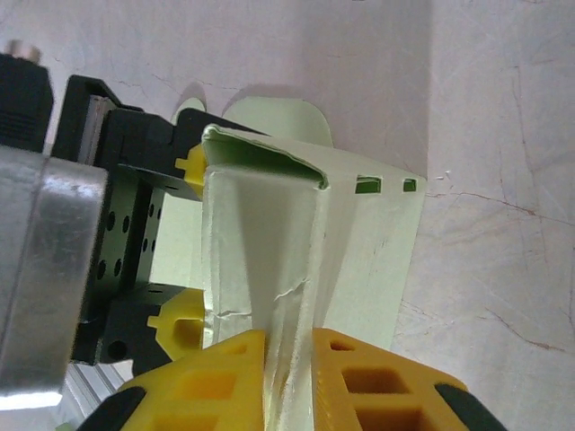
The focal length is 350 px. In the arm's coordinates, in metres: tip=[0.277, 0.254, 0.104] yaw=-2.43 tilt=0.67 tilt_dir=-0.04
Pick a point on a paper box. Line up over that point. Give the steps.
Paper box: at (368, 243)
Where the gripper would land: (289, 349)
Error right in the picture ≈ 0.012 m
Error up in the picture ≈ 0.026 m
Picture right, in the arm's axes = (cos(yaw), sin(yaw)) = (cos(-2.43), sin(-2.43)) = (-0.757, -0.653)
Picture up, in the arm's axes = (-sin(yaw), cos(yaw)) = (0.653, -0.757)
Move = error right × picture right + error up × picture up = 0.012 × (-0.757, -0.653) + 0.026 × (0.653, -0.757) = (0.008, -0.028) m
Goal = tip + move = (0.277, 0.254) + (0.008, -0.028) = (0.285, 0.226) m
Length of the move = √(0.008² + (-0.028)²) = 0.029 m
Lined up to begin with (within 0.02 m)? 0.029 ≥ 0.02, so no
